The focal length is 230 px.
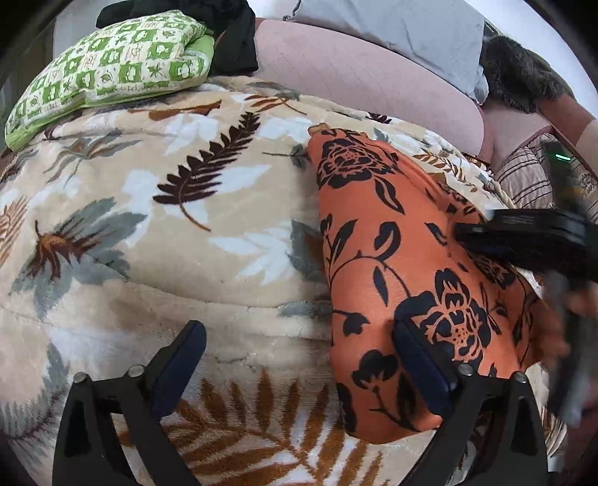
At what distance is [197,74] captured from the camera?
257 mm

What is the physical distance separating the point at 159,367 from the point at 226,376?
54 mm

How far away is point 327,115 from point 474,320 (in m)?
0.367

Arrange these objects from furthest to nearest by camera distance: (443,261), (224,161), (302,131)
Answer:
1. (302,131)
2. (224,161)
3. (443,261)

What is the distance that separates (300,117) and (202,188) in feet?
0.739

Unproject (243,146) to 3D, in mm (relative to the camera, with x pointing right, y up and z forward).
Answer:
(-66, 133, 247)

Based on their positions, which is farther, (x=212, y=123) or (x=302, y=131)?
(x=302, y=131)

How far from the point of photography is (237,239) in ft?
0.572

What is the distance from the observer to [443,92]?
375mm

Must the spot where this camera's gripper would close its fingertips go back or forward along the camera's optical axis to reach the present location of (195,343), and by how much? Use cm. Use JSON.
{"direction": "back", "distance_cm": 3.5}

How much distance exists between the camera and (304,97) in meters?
0.371

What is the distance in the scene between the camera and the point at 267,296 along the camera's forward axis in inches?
6.05

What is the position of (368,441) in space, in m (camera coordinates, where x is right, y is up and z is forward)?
(0.039, -0.100, 0.091)

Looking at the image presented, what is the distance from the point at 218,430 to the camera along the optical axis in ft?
0.309

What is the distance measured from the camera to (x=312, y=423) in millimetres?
110

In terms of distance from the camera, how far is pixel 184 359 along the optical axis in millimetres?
83

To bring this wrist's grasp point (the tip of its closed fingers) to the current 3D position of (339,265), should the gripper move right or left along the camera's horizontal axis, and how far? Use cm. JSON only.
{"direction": "right", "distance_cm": 2.4}

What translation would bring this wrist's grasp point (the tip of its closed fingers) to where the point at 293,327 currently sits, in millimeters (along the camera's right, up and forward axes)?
(-3, -8, 7)

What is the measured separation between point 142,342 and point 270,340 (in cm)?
8.0

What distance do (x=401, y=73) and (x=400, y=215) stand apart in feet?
1.549

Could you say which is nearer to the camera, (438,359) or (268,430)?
(438,359)

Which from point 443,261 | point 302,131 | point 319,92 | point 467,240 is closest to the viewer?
point 443,261

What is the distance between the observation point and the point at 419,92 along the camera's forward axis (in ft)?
1.214

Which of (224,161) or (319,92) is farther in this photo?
(319,92)

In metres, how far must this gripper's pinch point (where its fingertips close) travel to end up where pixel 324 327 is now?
0.024

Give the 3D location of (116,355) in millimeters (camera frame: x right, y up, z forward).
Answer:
(-110, -59, 98)

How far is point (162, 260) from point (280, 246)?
0.092 meters
